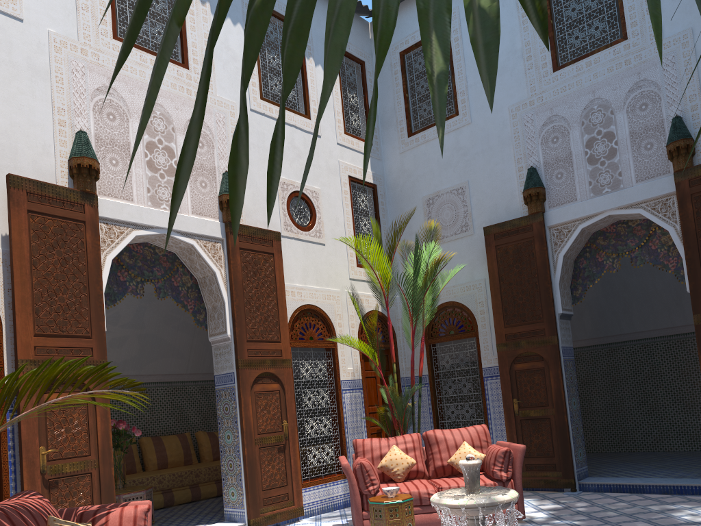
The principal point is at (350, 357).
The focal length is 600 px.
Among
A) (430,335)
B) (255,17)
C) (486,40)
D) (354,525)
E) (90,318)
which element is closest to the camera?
(255,17)

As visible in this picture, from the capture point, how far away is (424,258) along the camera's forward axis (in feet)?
18.0

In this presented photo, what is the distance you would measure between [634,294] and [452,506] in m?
5.55

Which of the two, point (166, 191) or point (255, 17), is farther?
point (166, 191)

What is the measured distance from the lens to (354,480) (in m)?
4.26

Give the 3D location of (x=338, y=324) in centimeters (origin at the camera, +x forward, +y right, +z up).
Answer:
(584, -12, 33)

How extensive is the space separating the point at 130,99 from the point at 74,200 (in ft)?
3.33

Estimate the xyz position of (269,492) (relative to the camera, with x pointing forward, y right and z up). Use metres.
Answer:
(4.89, -0.66, -1.09)

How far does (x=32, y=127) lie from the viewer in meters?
3.88

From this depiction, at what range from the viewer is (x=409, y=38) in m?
6.49

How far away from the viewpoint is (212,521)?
5014 millimetres

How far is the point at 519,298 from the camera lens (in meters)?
5.54

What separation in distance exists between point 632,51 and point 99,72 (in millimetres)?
4217

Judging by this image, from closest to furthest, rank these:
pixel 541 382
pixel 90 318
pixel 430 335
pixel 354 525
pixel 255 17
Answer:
1. pixel 255 17
2. pixel 90 318
3. pixel 354 525
4. pixel 541 382
5. pixel 430 335

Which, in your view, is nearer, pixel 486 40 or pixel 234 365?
pixel 486 40

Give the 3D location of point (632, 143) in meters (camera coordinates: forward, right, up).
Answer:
(4.98, 2.34, 1.78)

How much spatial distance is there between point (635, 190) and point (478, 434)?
2.40m

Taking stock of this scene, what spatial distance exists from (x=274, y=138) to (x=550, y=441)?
4813 millimetres

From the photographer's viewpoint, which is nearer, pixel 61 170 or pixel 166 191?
pixel 61 170

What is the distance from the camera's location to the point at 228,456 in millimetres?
4883

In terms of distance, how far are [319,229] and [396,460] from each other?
2.45 meters

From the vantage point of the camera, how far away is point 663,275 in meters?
6.92

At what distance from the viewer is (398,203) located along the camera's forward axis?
21.6 feet
